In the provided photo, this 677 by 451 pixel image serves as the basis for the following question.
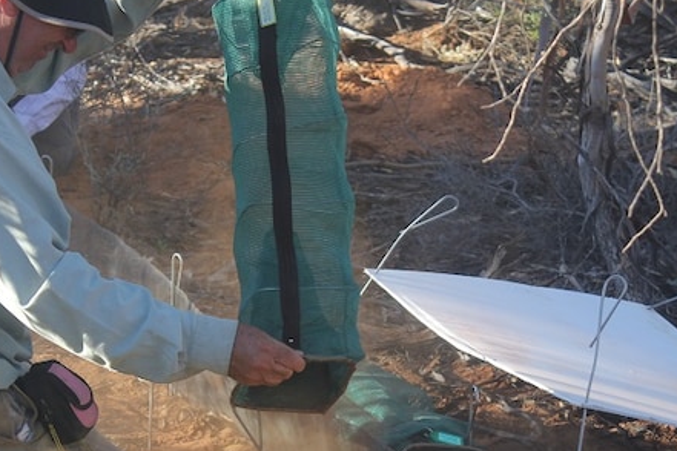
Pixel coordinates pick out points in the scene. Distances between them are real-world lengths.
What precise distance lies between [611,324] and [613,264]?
4.44 ft

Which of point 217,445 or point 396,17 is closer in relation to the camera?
point 217,445

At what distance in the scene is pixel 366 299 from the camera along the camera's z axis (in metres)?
5.29

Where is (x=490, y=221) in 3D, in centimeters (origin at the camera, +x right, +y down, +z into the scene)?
(62, -2, 561)

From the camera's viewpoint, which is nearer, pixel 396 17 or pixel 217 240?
pixel 217 240

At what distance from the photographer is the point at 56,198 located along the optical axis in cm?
308

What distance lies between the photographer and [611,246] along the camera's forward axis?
508 centimetres

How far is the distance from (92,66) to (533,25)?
2356mm

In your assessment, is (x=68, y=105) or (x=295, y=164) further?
(x=68, y=105)

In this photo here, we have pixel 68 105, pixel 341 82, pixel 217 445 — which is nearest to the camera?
pixel 217 445

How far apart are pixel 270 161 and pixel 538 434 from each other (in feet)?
4.61

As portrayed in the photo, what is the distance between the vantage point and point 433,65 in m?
7.65

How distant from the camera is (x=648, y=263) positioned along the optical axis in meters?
5.10

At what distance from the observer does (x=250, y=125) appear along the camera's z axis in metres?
3.65

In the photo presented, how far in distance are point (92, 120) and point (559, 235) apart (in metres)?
2.60

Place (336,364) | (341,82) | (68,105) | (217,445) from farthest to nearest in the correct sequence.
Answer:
(341,82) > (68,105) > (217,445) > (336,364)

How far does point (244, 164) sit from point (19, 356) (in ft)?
2.55

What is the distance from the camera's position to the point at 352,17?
26.8 ft

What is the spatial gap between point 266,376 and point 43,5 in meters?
1.00

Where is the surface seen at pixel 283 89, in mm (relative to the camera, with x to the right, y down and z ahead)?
(-144, -354, 3595)

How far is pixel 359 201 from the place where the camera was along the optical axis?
6.12m

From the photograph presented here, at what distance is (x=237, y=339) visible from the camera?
10.3 feet

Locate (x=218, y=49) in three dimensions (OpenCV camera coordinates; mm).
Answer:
(-685, -1005, 7890)
